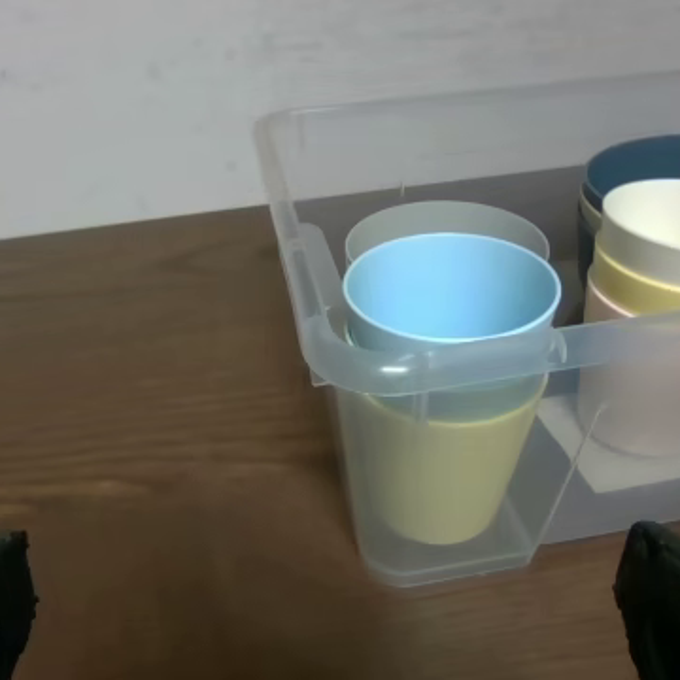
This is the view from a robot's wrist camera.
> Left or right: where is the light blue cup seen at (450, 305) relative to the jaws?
right
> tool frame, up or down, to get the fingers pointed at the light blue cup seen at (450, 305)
down
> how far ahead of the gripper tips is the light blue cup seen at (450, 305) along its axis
0.169 m
